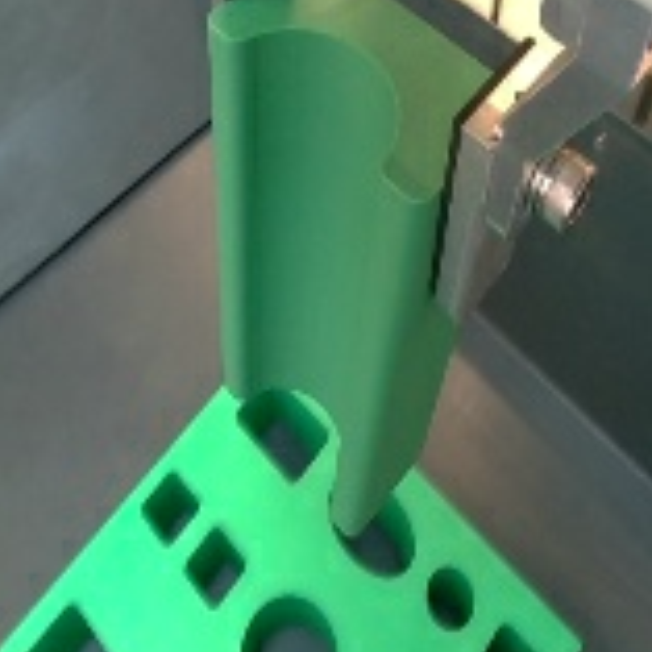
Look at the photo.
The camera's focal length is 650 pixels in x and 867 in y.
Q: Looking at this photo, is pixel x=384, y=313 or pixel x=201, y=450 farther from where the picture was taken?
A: Pixel x=201, y=450 lies farther out.
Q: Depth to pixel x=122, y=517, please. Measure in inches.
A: Roughly 15.0 inches.
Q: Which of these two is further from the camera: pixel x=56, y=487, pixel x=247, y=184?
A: Pixel x=56, y=487 is the more distant one.
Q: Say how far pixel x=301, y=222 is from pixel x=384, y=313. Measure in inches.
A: I get 1.6 inches.
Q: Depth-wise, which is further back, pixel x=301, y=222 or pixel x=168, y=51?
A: That's pixel x=168, y=51.
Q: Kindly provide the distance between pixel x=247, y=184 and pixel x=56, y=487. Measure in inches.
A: Roughly 13.7 inches in a straight line.
